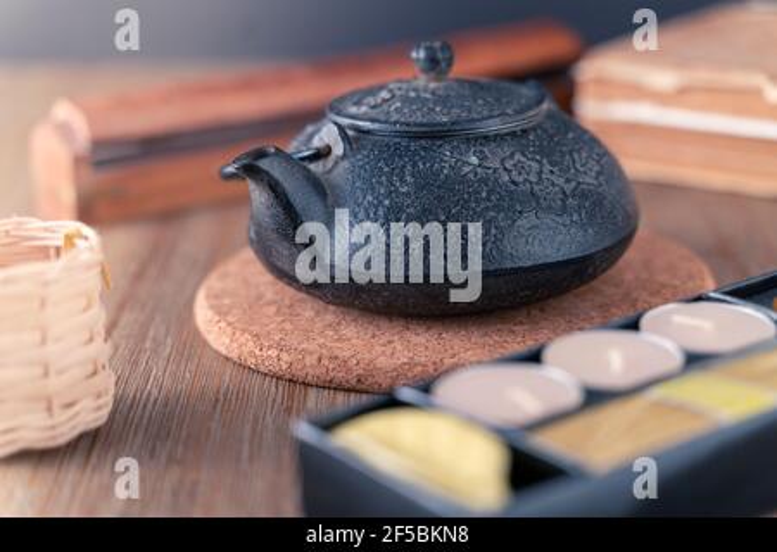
The black cast iron teapot seen at <439, 197> to the wooden box of incense sticks seen at <237, 119>, how far? -> 25.5 cm.
Depth reading at the teapot spout? -> 65.1 cm.
What's the z-distance of the beige tea candle seen at <508, 392> from the camera? -> 56.3 cm.
From the camera's point of view, is the round cork trivet or the wooden box of incense sticks seen at <237, 119> farther away? -> The wooden box of incense sticks.
At what distance from the camera does the teapot lid appear? -> 66.2 cm.
Need to know how much deeper the spot at pixel <741, 187> is than the spot at pixel <463, 332>. -> 20.4 cm.
